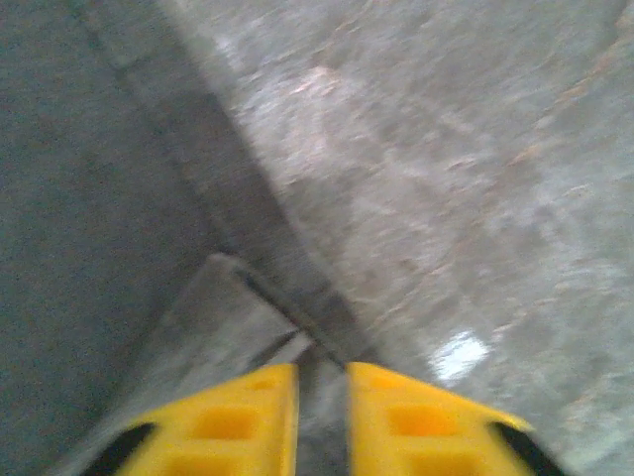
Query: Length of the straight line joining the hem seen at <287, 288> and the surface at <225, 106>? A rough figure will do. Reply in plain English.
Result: I'd say 62mm.
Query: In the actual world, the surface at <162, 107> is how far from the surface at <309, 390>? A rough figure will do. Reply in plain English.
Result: Estimated: 103mm.
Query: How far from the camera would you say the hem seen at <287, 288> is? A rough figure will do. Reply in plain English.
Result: The depth is 128mm.
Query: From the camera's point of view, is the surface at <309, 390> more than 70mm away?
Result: yes
